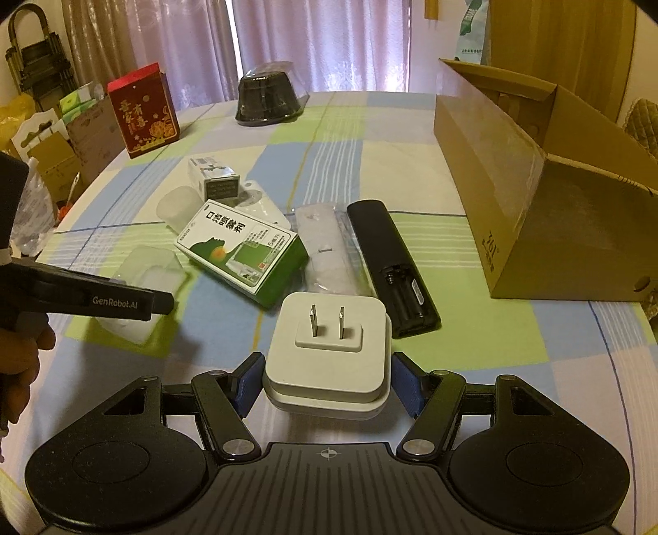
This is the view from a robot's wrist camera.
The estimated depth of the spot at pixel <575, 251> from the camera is 17 centimeters.
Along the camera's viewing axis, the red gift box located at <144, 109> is 41 centimeters out.
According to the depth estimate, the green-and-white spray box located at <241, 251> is 23 centimeters from the camera.
